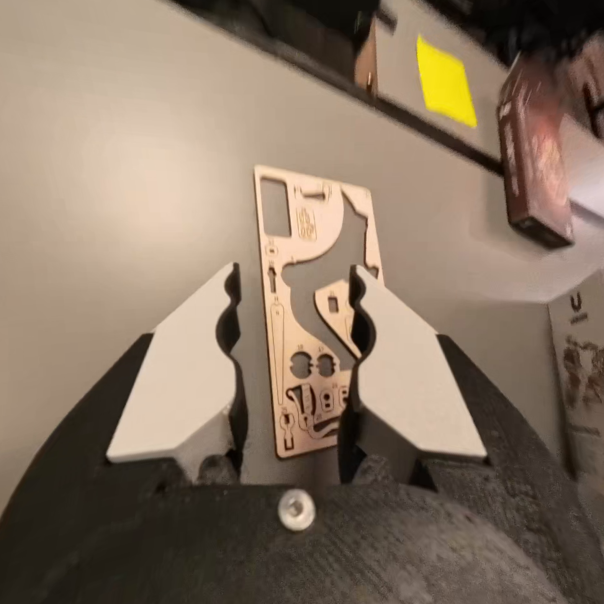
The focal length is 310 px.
(1) Find which of pixel (326, 145) and pixel (402, 331) lies farther from the camera.
A) pixel (402, 331)
B) pixel (326, 145)
Solution: B
(2) Estimate, in the real 3D scene, the distance from pixel (402, 331) to pixel (1, 494).
A) 15 cm
B) 5 cm
C) 9 cm
Solution: A
(3) Is pixel (352, 103) located more distant from the camera compared to pixel (45, 234)?
A) No
B) Yes
Solution: B
